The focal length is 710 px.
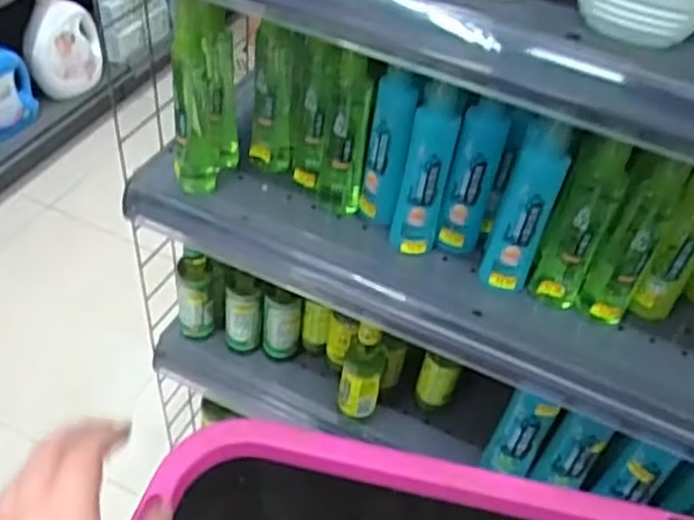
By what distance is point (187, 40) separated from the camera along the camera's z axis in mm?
531

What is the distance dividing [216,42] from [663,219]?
14.34 inches

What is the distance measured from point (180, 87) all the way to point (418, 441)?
1.439ft

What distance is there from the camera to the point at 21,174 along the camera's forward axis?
2058 mm

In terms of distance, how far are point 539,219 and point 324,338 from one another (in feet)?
1.054

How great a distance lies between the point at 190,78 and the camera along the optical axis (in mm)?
549

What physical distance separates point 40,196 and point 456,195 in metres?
1.732

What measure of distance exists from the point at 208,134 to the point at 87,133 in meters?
1.700

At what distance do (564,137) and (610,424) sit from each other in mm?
257

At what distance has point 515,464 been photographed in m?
0.669

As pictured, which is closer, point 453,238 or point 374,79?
point 374,79

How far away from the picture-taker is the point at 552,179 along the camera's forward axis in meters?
0.497

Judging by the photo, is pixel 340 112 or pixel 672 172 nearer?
pixel 672 172

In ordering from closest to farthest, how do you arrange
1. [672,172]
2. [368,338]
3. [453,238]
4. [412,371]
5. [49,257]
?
1. [672,172]
2. [453,238]
3. [368,338]
4. [412,371]
5. [49,257]

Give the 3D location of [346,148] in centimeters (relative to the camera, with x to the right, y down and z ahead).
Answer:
(0.0, -9.0, 57.3)

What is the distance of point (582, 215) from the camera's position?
50.6 cm

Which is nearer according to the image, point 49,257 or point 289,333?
point 289,333

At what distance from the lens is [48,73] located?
201.1 cm

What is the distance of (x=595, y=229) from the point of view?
0.515 meters

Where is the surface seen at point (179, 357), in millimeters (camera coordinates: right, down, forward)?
(-188, 110, 803)

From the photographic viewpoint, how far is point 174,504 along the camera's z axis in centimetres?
53.8

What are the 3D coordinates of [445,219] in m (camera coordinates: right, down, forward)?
(0.081, -0.033, 0.583)

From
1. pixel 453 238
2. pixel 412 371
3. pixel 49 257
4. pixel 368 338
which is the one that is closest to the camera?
pixel 453 238
